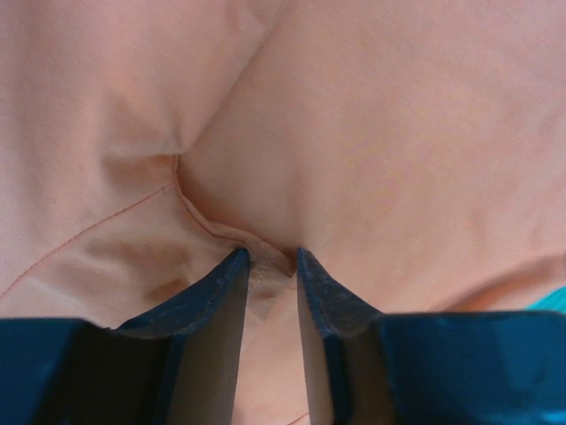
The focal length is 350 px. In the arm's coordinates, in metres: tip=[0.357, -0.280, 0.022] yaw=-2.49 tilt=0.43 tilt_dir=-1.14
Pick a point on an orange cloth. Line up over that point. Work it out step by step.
Orange cloth: pixel (380, 133)
Going straight down, the gripper lands at: (271, 254)
Offset right in the picture ≈ 0.042 m
Offset up in the picture ≈ 0.051 m
Picture right, in the arm's axes = (cos(yaw), sin(yaw)) = (cos(-2.49), sin(-2.49)) = (-0.795, -0.606)
Picture up, in the arm's axes = (-sin(yaw), cos(yaw)) = (0.606, -0.795)
Move = offset right × picture right + offset up × picture up = 0.042 × (-0.795, -0.606) + 0.051 × (0.606, -0.795) = (-0.002, -0.066) m
New position = tip + move = (0.357, -0.280) + (-0.002, -0.066) = (0.355, -0.346) m
Length of the move = √((-0.002)² + (-0.066)²) = 0.066 m
Lined up already (within 0.02 m)? 0.066 ≥ 0.02, so no
